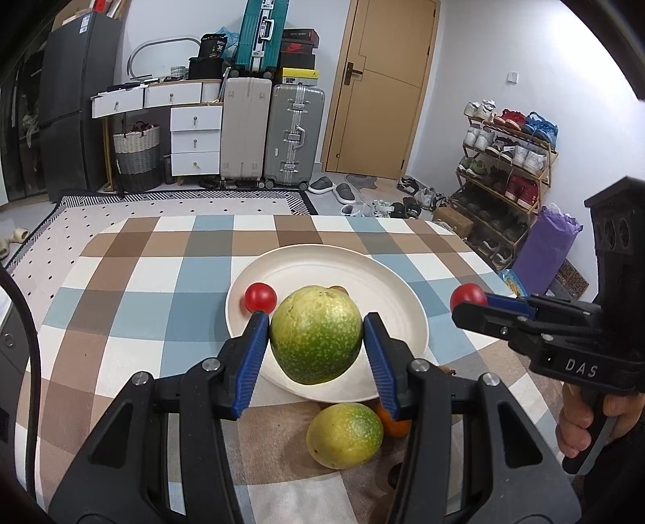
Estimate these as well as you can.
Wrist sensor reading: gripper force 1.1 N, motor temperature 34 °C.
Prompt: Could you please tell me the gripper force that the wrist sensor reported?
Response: 1.1 N

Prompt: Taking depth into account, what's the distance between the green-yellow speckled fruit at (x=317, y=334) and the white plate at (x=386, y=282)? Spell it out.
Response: Twenty-three centimetres

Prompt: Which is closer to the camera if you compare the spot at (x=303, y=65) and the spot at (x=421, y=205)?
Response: The spot at (x=303, y=65)

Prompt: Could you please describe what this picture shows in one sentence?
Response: A black gripper with blue-lined jaws is around a speckled green fruit above a plate on a checkered tablecloth, with more small fruits nearby and suitcases, a door and a shoe rack in the background.

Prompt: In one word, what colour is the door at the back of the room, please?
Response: Brown

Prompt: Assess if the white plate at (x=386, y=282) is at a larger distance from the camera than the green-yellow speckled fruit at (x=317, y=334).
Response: Yes

